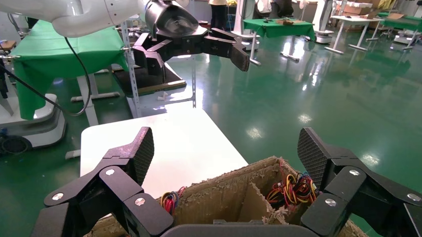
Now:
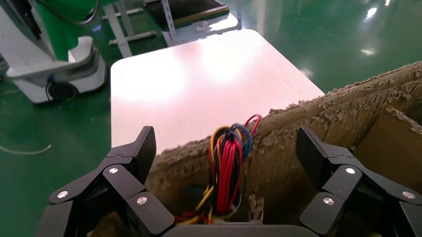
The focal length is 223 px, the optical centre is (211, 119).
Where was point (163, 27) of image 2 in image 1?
[128, 93]
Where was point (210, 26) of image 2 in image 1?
[169, 96]
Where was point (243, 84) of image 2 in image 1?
[190, 154]
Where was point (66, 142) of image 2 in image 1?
[7, 200]
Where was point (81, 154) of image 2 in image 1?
[23, 213]
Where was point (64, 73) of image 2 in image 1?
[19, 128]
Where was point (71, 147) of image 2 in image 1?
[12, 205]
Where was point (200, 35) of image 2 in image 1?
[160, 103]
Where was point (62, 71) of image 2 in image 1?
[18, 126]
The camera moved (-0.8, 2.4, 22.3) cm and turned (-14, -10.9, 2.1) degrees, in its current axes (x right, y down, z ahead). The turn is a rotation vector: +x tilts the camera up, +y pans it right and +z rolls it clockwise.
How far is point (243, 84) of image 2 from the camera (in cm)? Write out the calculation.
In image 1: (190, 154)
Lens distortion: small
With the camera's turn undone = (190, 154) rotated by (14, 10.9, -2.1) degrees = (233, 99)
Disparity in y = 99 - 84 = 15 px
Pixels from centre = 99 - 119 = -20 px
Depth = (focal length * move down - pixels from centre * move ahead) / disparity = (223 * 2.4 - (-20) * 22.3) / 15 = (535.2 - (-446)) / 15 = 981.2 / 15 = 65.4 cm
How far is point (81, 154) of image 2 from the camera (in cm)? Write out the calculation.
In image 1: (23, 213)
Lens distortion: small
With the camera's turn undone = (23, 213) rotated by (14, 10.9, -2.1) degrees = (97, 151)
Disparity in x = 97 - 81 = 16 px
Pixels from centre = 97 - 211 = -114 px
Depth = (focal length * move right - pixels from centre * move ahead) / disparity = (223 * (-0.8) - (-114) * 22.3) / 16 = (-178.4 - (-2542.2)) / 16 = 2363.8 / 16 = 147.7 cm
